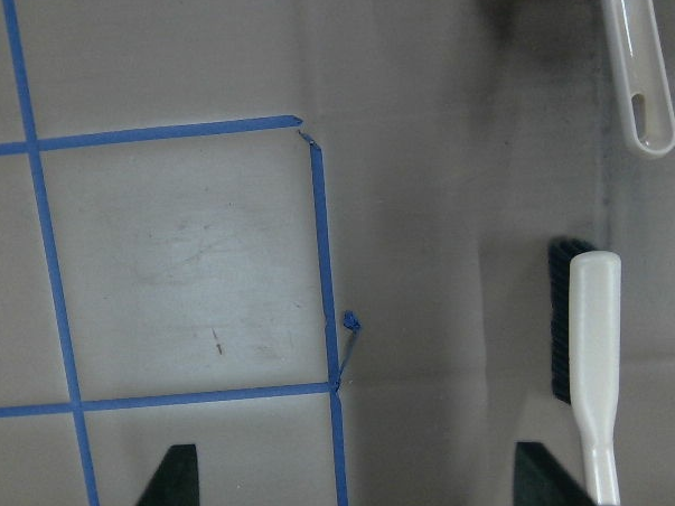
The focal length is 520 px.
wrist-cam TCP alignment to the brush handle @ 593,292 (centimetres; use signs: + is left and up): [-19.9, 1.0]
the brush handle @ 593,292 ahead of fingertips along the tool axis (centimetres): 24.9
